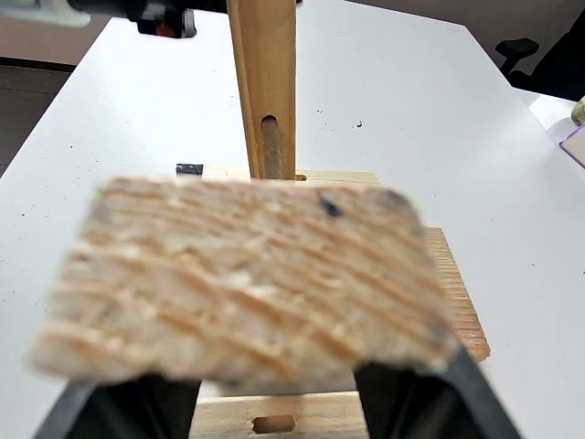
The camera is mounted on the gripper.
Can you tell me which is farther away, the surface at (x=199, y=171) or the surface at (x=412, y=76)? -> the surface at (x=412, y=76)
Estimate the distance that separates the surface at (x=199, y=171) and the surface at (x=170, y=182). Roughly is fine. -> 25 centimetres
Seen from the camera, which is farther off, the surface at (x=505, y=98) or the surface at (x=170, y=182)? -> the surface at (x=505, y=98)
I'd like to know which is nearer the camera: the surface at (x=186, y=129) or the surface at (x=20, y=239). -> the surface at (x=20, y=239)
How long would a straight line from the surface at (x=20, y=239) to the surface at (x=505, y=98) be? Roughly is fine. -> 78 centimetres
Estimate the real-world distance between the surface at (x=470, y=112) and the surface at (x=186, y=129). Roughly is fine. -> 48 centimetres
